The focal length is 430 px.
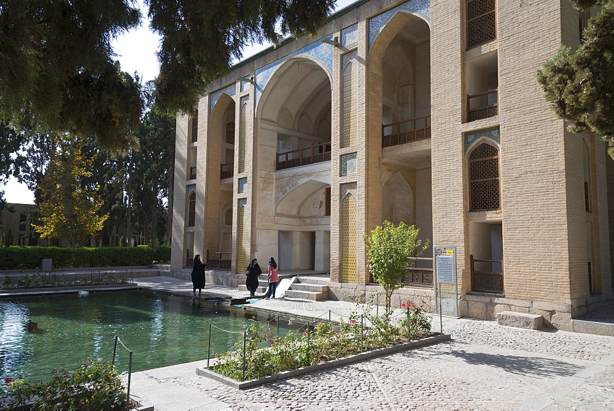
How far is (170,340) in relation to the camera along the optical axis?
27.8ft

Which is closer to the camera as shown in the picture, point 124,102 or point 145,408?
point 145,408

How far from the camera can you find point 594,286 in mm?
10961

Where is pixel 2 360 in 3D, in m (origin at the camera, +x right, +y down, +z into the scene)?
(-4.81, 2.44, 6.76)

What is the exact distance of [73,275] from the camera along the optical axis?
63.6ft

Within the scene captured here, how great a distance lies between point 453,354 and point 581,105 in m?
4.08

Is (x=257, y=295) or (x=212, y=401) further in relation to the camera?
(x=257, y=295)

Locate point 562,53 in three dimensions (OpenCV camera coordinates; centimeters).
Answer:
(362, -215, 605)

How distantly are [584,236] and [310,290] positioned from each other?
7.90 meters

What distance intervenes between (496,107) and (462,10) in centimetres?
288

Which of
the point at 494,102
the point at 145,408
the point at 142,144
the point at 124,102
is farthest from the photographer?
the point at 142,144

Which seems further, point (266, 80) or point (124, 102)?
point (266, 80)

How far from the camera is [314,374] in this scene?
5.61 meters

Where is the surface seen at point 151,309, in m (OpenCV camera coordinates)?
(-4.55, 3.03, 12.51)

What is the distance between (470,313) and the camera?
1040 centimetres

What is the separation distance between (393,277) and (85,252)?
71.7ft

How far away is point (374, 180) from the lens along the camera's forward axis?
13.6 m

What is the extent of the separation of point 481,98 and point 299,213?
373 inches

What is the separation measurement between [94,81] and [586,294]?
10.5m

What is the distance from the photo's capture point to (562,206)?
9.13 m

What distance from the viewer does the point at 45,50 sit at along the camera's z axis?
171 inches

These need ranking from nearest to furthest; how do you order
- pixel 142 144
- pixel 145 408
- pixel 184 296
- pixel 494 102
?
pixel 145 408 → pixel 494 102 → pixel 184 296 → pixel 142 144

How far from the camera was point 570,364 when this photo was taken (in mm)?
6352
